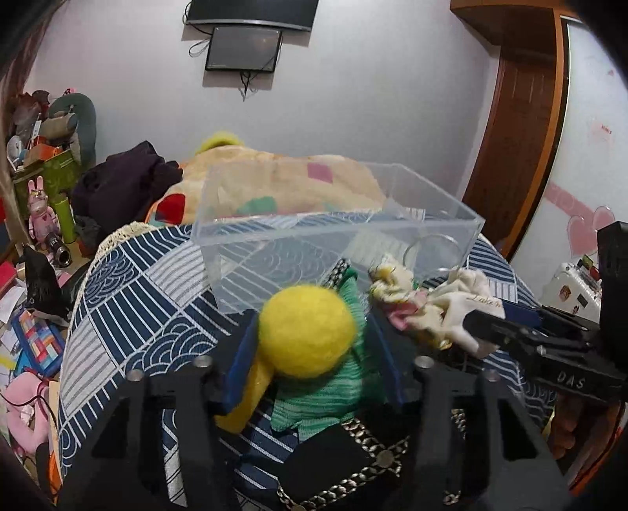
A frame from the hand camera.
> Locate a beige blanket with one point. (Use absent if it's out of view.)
<275, 181>
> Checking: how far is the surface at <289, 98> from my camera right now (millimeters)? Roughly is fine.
~1244 mm.
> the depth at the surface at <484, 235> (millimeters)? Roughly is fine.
~1801 mm.
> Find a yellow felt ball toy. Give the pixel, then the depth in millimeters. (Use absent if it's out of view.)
<308, 332>, 99 mm
